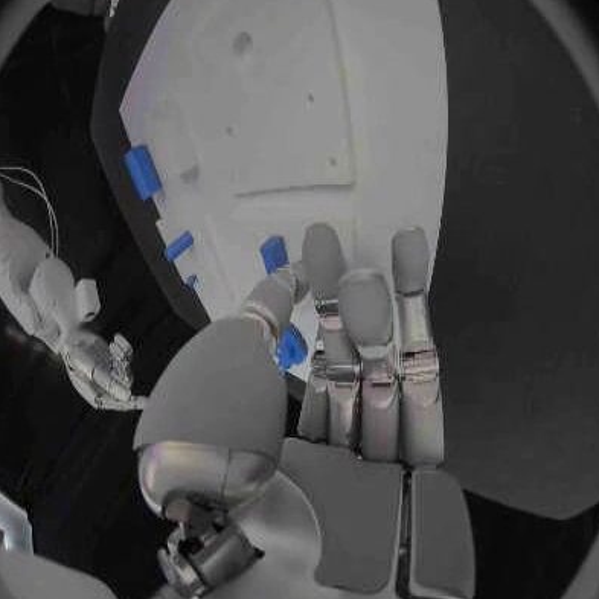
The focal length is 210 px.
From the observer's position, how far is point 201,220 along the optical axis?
0.21 metres

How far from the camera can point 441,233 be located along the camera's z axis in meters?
0.10

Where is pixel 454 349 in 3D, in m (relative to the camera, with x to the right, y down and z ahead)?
(0.114, 0.027, 0.124)

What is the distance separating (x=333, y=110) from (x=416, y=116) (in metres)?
0.04

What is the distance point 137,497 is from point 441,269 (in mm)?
875

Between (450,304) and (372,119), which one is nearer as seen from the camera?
(372,119)

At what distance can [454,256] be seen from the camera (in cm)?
9.7

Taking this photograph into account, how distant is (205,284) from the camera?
28.0 centimetres

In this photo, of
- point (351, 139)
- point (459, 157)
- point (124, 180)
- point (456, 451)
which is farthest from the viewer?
point (124, 180)

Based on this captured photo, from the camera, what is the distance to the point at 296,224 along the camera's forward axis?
5.81 inches

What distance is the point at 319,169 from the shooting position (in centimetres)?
11.1

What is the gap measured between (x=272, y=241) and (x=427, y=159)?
111 mm

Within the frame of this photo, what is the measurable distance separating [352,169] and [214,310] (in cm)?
31.3

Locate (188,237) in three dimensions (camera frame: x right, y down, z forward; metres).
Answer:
(-0.131, -0.062, 0.222)

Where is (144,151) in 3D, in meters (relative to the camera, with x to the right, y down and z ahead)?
(-0.193, -0.154, 0.193)

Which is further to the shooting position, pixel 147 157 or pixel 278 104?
pixel 147 157

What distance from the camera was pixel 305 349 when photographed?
224mm

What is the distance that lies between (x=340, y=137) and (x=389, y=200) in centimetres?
3.7

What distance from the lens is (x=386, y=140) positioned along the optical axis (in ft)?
0.29

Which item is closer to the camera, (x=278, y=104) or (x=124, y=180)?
(x=278, y=104)

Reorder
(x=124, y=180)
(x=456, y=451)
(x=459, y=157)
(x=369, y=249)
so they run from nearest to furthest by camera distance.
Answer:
(x=459, y=157), (x=369, y=249), (x=456, y=451), (x=124, y=180)

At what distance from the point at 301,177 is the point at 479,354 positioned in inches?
6.09

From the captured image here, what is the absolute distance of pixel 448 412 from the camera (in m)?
0.16
